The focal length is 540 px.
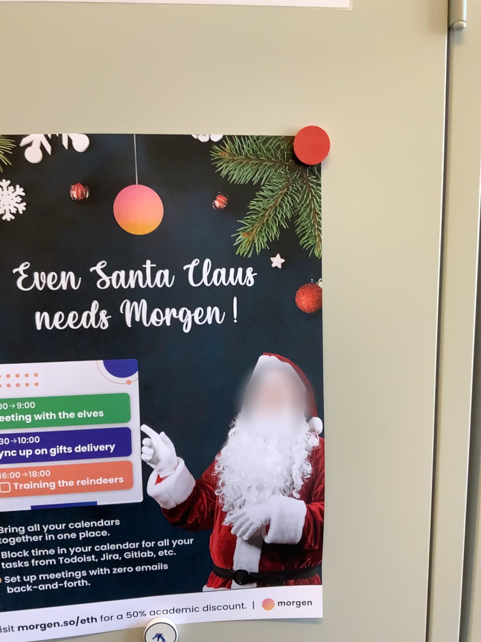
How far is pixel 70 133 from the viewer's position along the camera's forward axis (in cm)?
42

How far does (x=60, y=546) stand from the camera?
0.45 m

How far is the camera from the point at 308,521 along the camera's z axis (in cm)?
47

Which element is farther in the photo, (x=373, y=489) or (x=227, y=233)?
(x=373, y=489)

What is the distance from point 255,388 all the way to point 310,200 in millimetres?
162

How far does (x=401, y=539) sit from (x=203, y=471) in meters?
0.20

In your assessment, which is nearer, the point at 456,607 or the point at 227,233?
the point at 227,233

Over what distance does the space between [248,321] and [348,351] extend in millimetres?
93

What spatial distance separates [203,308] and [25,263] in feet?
0.47

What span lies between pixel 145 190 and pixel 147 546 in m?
0.30

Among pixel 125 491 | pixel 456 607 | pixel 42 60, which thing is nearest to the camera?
pixel 42 60

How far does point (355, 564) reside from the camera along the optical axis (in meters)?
0.49

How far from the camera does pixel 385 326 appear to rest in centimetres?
47

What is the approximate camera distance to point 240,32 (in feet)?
1.37

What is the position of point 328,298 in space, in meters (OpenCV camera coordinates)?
(0.08, -0.01, 0.46)

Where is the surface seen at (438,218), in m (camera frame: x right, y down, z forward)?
(0.17, -0.08, 0.46)

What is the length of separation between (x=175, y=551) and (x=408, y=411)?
0.24m

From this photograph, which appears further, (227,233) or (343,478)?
(343,478)

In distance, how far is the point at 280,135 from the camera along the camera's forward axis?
43 centimetres

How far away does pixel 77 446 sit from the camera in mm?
434

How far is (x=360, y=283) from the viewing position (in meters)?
0.46

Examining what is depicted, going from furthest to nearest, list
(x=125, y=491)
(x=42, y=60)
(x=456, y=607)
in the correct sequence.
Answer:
1. (x=456, y=607)
2. (x=125, y=491)
3. (x=42, y=60)

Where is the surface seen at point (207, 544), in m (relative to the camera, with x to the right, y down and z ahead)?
(-0.03, 0.20, 0.47)
